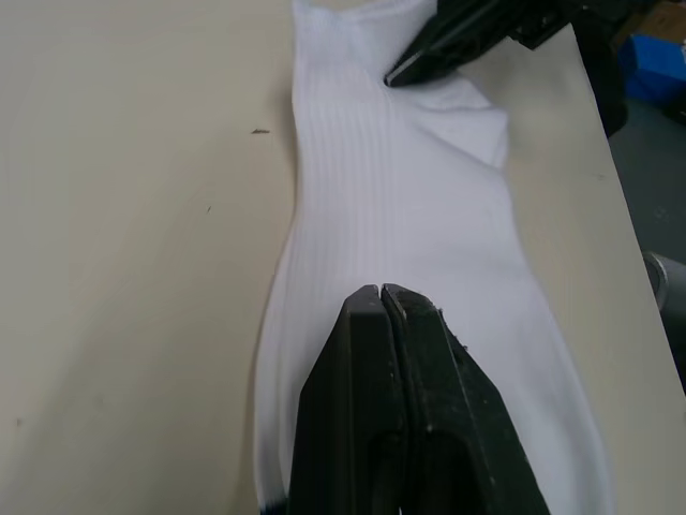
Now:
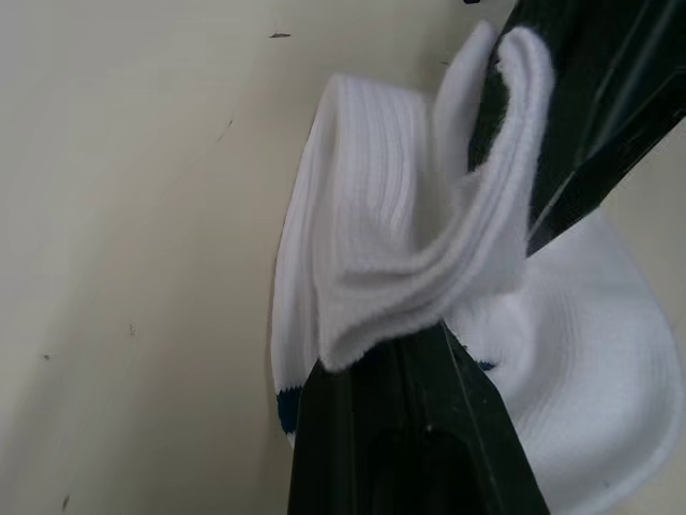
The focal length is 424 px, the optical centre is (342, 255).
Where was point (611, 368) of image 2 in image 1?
hidden
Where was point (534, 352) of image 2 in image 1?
hidden
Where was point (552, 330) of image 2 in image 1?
hidden
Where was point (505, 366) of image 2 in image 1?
hidden
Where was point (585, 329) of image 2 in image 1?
hidden
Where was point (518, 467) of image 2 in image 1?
on the gripper
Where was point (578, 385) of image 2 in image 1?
hidden
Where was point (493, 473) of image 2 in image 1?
on the gripper
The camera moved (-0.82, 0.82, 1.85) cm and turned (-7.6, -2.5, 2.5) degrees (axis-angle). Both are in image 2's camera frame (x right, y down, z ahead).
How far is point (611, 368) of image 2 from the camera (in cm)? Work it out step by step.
Same point in image 1: hidden, so can't triangulate
Estimated depth: about 9.6 cm
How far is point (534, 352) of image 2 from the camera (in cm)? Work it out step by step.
Same point in image 1: hidden, so can't triangulate
Estimated depth: about 9.9 cm
